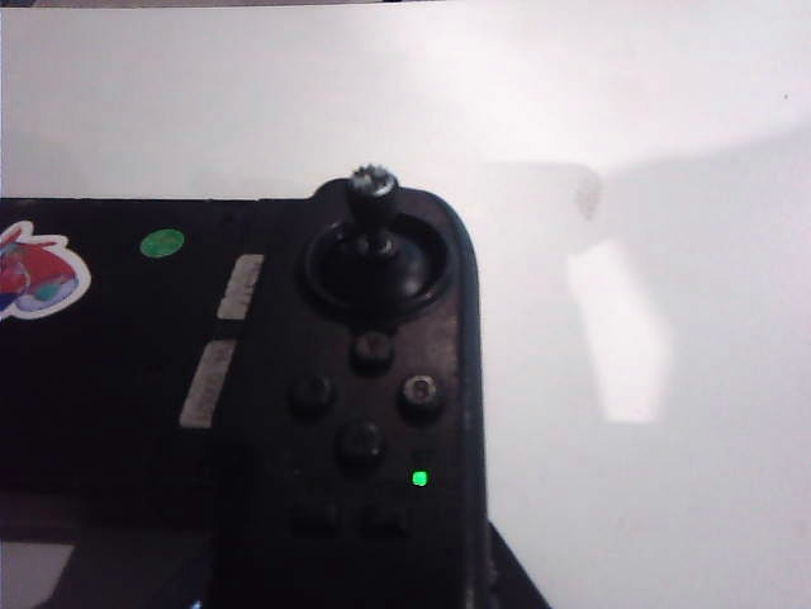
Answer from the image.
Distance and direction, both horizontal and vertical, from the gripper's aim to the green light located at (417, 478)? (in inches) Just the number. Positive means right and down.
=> [0.4, -0.6]
